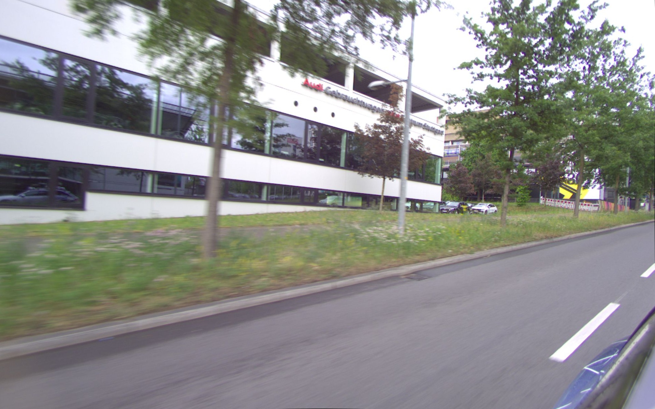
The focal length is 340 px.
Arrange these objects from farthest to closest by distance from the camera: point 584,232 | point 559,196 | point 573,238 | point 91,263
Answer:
point 559,196, point 584,232, point 573,238, point 91,263

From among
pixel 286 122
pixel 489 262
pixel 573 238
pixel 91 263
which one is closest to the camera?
pixel 91 263

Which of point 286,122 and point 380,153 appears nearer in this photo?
point 286,122

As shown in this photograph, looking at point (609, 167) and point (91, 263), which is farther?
point (609, 167)

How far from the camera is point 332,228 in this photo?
9623mm

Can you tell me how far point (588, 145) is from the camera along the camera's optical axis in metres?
20.7

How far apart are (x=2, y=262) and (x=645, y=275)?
11.5m

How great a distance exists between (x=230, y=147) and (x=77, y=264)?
13.2m

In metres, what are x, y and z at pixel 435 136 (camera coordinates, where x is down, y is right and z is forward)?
(-5.52, 9.95, 30.05)

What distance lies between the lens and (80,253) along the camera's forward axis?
16.9 ft

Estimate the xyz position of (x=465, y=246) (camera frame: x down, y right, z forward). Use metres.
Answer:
(1.27, 4.10, 9.74)

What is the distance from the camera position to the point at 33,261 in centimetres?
460

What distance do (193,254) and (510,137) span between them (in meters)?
12.1

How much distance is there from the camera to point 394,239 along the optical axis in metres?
8.99

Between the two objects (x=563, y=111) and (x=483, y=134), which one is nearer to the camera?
(x=563, y=111)

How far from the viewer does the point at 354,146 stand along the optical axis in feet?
107

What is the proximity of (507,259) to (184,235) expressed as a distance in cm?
783

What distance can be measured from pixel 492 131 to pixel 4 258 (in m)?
15.3

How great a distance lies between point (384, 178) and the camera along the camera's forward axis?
25655 millimetres

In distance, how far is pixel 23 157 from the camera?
12.4 m

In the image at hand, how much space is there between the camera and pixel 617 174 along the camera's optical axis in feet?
104

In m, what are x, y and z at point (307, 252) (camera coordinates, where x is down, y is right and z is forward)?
(1.06, -0.34, 7.22)

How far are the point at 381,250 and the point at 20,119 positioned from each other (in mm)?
13626
